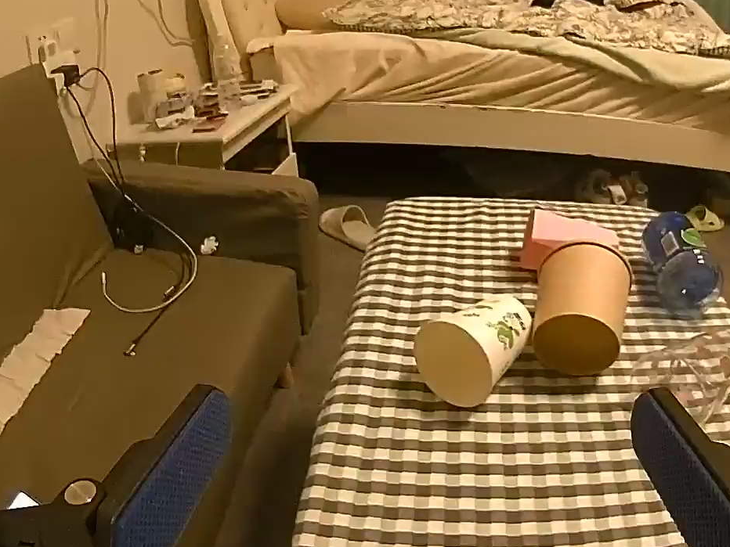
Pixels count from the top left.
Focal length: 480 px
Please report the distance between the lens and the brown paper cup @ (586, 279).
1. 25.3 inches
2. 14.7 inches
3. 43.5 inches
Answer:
2
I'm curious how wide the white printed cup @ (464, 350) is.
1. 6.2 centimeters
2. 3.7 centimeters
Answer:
1
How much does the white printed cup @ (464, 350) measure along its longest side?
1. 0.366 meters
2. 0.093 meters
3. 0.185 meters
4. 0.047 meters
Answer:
2
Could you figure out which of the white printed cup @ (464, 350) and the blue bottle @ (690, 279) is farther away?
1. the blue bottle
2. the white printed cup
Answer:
1
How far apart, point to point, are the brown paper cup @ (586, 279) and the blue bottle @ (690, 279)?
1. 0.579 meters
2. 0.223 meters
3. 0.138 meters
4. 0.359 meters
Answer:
3
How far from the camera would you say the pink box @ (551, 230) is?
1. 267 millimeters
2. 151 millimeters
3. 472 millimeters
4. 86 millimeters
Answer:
3
